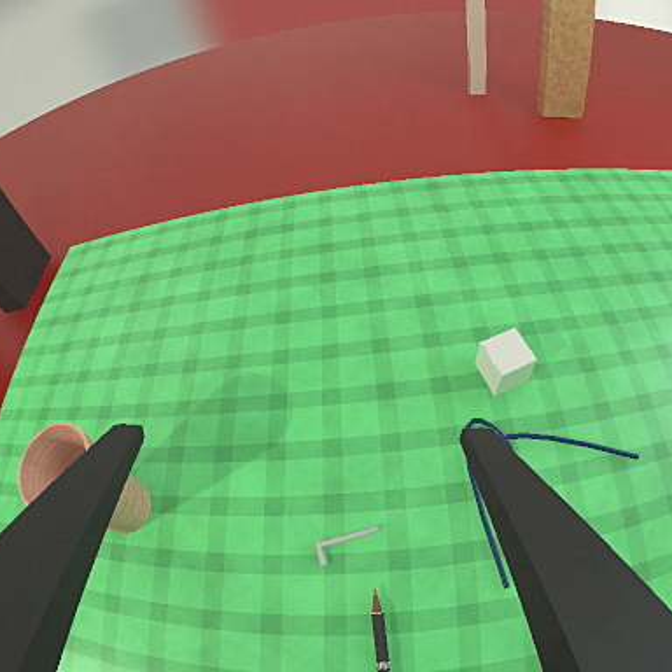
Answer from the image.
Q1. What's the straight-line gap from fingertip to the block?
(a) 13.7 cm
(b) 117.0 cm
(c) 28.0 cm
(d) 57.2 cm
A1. c

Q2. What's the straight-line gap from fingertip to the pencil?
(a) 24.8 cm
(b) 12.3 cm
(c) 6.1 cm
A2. a

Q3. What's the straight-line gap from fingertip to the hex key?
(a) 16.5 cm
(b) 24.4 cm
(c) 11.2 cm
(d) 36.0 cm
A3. b

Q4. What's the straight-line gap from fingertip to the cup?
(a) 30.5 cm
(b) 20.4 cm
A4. a

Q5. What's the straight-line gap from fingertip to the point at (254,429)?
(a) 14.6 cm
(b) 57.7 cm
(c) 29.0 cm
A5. c

